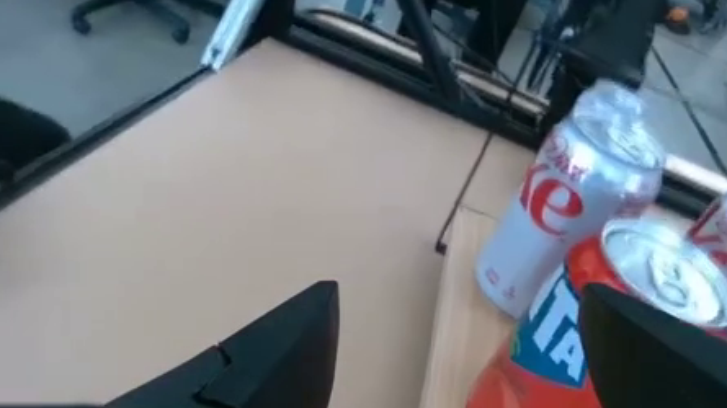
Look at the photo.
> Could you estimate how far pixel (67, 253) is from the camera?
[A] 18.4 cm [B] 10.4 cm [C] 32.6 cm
C
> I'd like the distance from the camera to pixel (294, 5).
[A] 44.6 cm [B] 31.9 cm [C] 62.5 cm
C
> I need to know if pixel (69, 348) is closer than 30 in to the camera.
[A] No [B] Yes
B
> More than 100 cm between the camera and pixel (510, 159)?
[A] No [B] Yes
A
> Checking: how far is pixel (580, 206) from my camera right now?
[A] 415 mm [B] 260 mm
B
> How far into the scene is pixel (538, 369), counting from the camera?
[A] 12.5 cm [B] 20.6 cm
B
